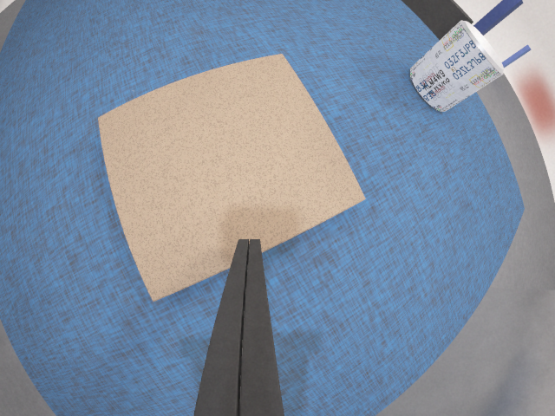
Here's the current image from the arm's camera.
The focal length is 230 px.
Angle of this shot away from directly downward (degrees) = 15
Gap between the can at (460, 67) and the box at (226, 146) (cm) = 16.4
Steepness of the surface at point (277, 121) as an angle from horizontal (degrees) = 0
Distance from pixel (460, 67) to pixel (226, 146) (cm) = 24.7
